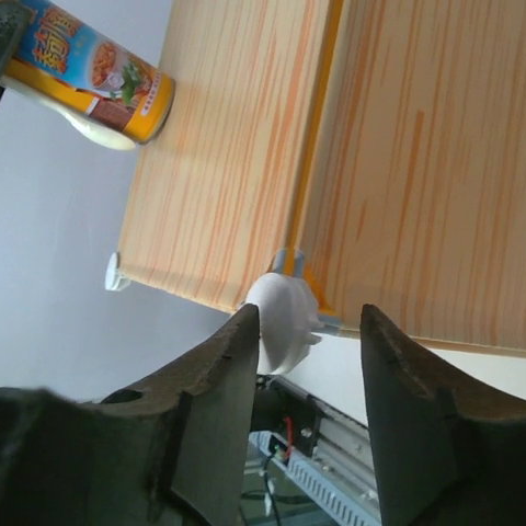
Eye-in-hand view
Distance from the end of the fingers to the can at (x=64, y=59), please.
10.4 inches away.
